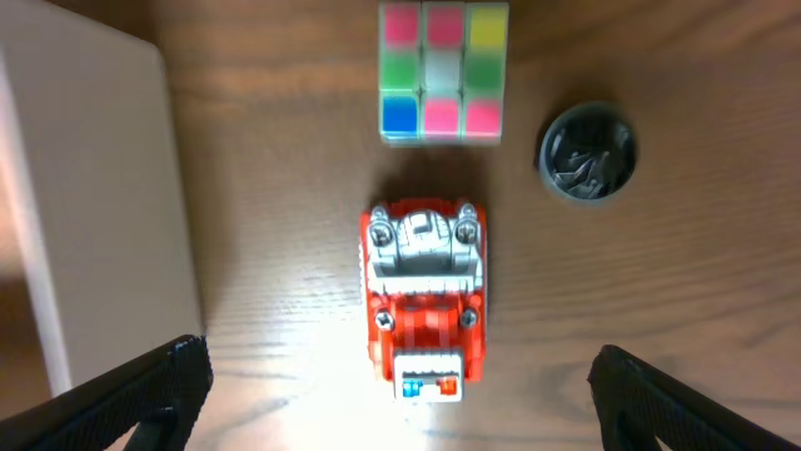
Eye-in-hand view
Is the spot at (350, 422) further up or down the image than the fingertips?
down

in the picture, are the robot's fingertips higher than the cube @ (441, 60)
no

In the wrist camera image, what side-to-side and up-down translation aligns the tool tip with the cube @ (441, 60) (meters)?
0.018 m right, then 0.062 m up

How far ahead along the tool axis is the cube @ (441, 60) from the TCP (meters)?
0.117 m

